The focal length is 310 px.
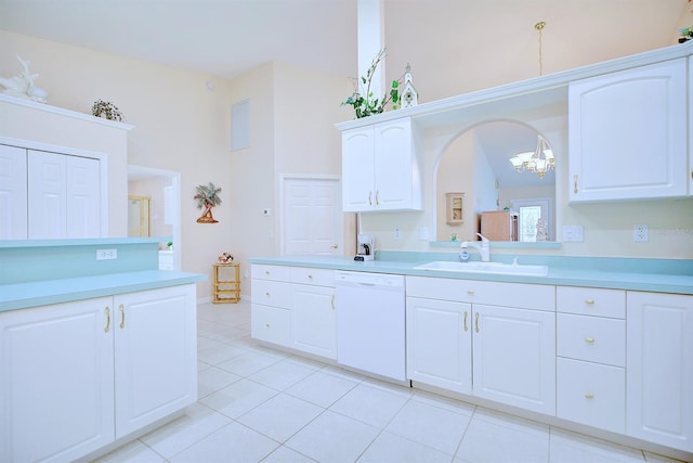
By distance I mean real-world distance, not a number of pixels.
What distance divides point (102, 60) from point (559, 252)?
5.93 metres

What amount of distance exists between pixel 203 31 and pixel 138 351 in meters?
4.15

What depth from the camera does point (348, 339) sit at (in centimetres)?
254

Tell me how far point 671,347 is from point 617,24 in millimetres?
3925

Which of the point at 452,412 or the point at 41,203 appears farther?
the point at 41,203

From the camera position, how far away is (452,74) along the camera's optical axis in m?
4.79

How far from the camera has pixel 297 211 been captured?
198 inches

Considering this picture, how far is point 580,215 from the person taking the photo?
7.23 feet

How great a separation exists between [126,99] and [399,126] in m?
4.21

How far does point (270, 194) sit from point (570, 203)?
3.96 m

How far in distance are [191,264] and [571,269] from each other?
5.04 metres

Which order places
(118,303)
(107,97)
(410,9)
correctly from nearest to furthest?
(118,303) < (410,9) < (107,97)

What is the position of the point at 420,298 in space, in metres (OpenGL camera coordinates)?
(0.53, -0.48, -2.22)

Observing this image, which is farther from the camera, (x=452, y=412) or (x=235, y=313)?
(x=235, y=313)

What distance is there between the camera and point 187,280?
1.93m

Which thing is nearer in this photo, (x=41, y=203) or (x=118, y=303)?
(x=118, y=303)

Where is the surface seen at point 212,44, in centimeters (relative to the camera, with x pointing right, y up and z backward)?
(-190, 264, -443)

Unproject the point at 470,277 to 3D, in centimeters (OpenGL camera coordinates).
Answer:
(81, -30, -203)

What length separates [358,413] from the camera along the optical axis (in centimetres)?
204

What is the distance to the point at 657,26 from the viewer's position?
11.9 ft

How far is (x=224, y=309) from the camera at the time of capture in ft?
15.8

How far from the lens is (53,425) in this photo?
4.61 feet

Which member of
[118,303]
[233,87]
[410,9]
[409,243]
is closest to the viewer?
[118,303]
